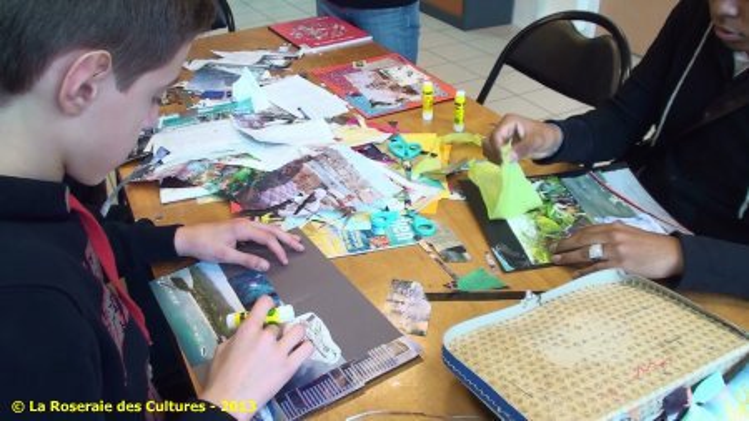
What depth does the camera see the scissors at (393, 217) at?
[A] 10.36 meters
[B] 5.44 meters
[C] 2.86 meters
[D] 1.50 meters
D
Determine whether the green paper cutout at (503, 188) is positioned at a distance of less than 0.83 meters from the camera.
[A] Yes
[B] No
B
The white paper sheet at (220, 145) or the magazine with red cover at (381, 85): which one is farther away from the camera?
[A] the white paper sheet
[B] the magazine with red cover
B
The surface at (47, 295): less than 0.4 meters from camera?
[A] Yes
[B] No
B
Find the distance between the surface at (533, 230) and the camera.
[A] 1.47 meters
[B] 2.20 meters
A
